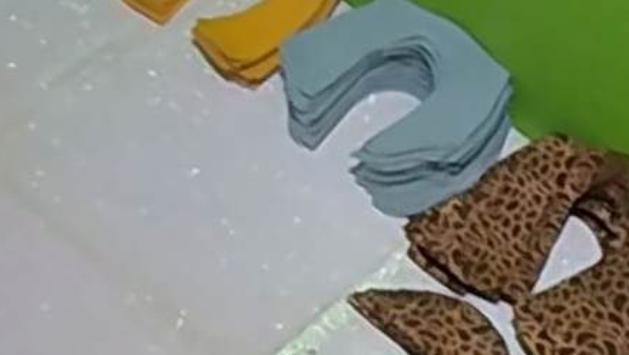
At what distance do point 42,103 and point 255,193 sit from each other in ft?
0.56

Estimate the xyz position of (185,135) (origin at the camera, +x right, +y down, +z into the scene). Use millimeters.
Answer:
(-90, -30, 798)

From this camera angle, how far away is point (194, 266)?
742mm

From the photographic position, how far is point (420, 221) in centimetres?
74.5

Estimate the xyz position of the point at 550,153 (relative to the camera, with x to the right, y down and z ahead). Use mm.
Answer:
(157, -16, 751)

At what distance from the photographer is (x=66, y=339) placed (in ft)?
2.34

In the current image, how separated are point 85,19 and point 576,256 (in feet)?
1.32

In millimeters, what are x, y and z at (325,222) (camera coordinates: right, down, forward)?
(8, 30, 759)

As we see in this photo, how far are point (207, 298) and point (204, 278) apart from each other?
0.01m

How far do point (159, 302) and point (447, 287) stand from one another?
7.25 inches

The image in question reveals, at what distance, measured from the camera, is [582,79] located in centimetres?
73.8

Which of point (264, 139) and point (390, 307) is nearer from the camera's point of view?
point (390, 307)

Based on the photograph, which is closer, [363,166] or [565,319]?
[565,319]

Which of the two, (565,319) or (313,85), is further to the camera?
(313,85)

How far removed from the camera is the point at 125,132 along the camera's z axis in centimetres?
80.1

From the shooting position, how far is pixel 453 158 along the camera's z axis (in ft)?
2.45

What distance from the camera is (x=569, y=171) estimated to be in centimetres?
74.2

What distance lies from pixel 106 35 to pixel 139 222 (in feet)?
0.56

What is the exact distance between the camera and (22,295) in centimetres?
73.4

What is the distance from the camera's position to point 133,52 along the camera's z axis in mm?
844

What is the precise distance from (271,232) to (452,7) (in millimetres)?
202
